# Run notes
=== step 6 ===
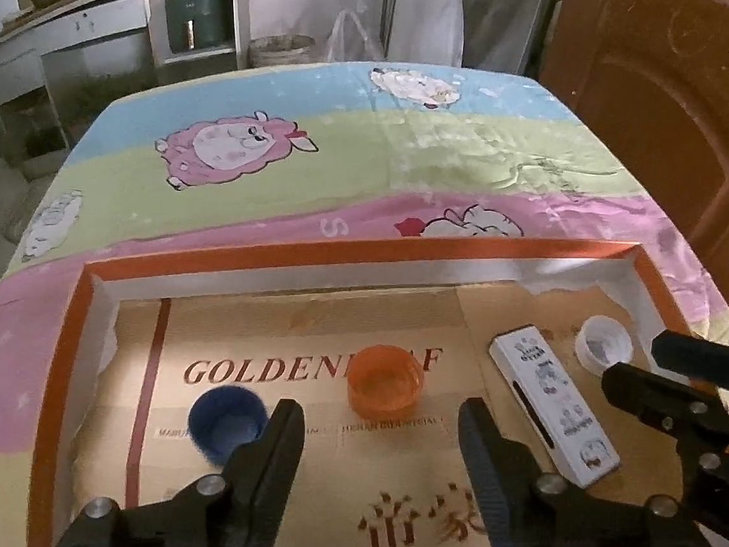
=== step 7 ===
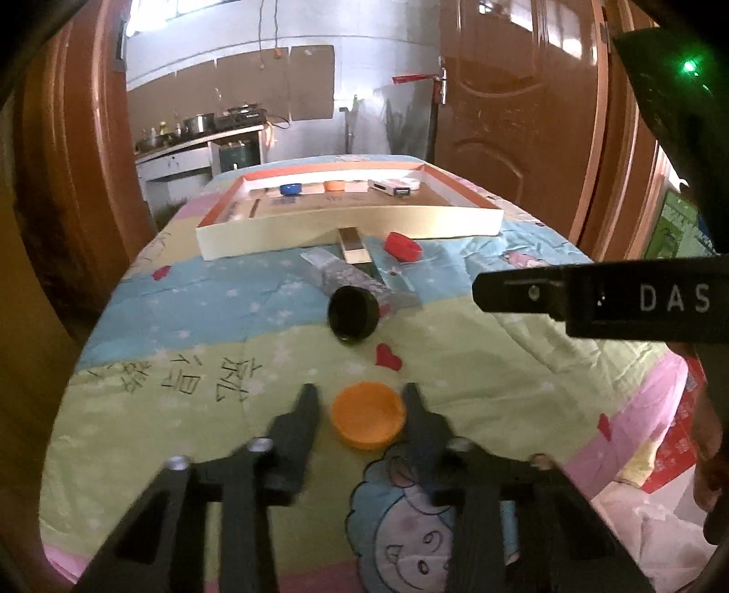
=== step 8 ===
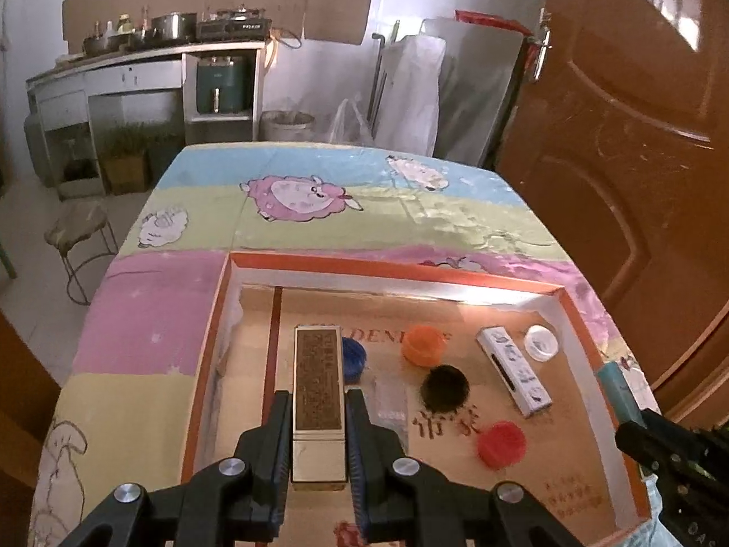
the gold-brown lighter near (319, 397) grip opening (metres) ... 0.017
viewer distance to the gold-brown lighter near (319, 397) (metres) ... 0.113
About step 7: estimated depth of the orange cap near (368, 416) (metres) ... 0.110
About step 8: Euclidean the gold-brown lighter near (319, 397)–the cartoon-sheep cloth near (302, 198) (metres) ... 0.298
